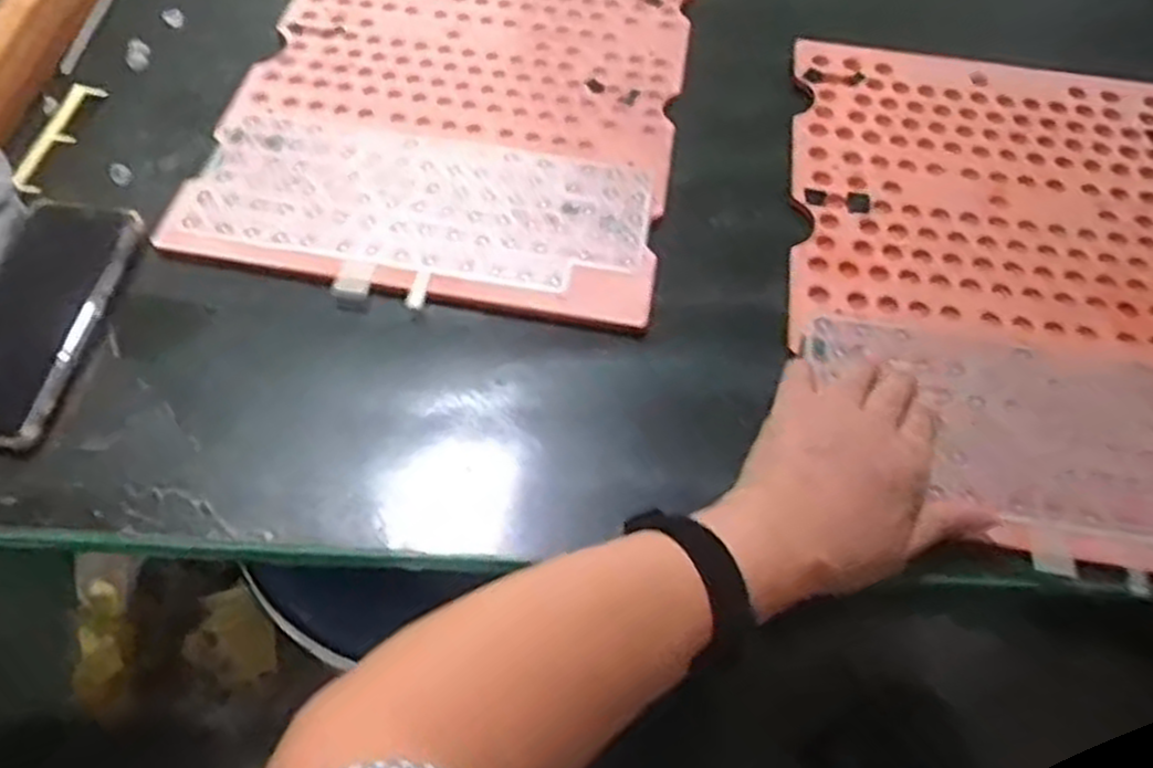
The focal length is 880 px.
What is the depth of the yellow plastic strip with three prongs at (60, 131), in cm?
63.3
